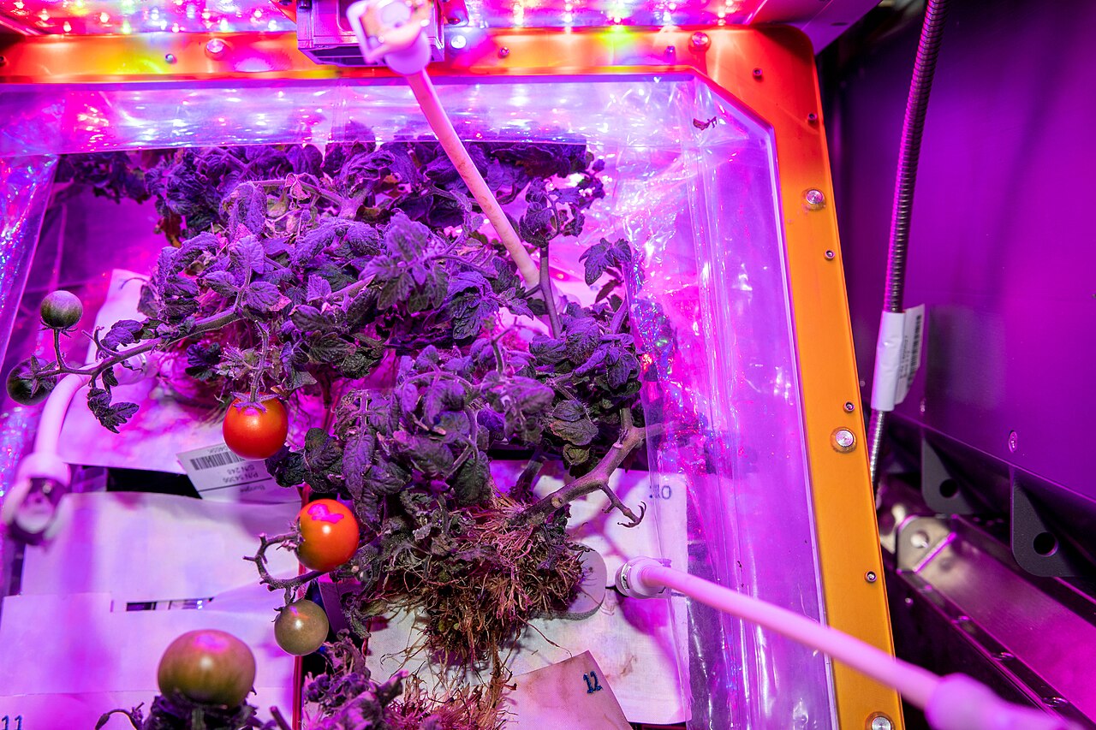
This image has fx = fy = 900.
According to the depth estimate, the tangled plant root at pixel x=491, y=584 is 53.7 centimetres from the camera.
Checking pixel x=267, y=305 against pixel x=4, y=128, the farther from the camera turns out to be pixel x=4, y=128.
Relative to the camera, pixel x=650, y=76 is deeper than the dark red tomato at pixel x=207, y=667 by 22.4 centimetres.
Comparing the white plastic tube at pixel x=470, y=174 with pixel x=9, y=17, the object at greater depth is pixel x=9, y=17.
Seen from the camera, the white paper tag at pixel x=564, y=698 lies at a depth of 56.8 centimetres.
